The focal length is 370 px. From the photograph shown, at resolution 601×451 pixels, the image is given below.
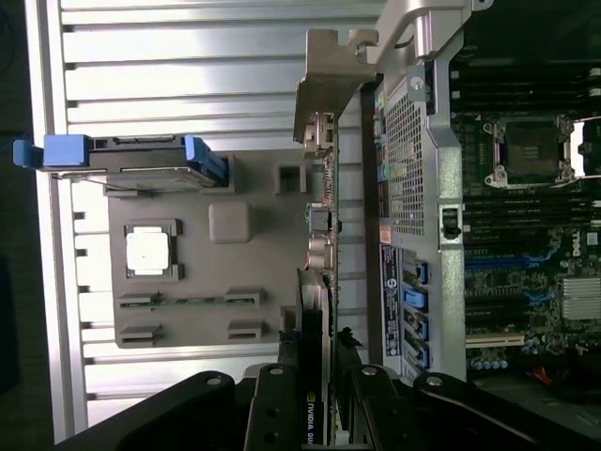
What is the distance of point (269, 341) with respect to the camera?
0.390 m

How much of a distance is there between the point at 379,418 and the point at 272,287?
0.325m

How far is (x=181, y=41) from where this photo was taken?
39.7 centimetres

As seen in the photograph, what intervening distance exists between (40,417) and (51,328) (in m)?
1.324

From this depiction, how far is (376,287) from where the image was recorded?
395 mm

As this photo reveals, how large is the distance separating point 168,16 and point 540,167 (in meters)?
0.431

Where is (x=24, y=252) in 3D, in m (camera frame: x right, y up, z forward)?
(-1.023, -0.084, 1.361)

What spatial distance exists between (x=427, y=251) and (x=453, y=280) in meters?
0.028

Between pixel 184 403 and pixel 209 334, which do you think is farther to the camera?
pixel 209 334

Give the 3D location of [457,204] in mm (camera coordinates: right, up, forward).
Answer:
(102, 17, 239)

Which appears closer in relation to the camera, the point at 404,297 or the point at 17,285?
the point at 404,297

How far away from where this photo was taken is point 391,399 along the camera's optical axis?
0.295ft

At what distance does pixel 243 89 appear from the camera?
0.401 metres

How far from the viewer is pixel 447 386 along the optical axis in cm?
9.7

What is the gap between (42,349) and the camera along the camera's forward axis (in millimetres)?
1363

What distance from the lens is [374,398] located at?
0.298 feet

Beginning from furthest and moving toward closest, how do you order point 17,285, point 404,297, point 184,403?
point 17,285 → point 404,297 → point 184,403

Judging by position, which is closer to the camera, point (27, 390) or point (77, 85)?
point (77, 85)

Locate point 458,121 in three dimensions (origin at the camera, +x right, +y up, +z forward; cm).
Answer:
(16.7, 11.4, 38.6)

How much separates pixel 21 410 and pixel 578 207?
179.4cm

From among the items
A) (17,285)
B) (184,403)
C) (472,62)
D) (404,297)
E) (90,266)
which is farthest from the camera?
(17,285)

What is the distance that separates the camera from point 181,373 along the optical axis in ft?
1.333

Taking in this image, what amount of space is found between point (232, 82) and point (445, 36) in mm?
236
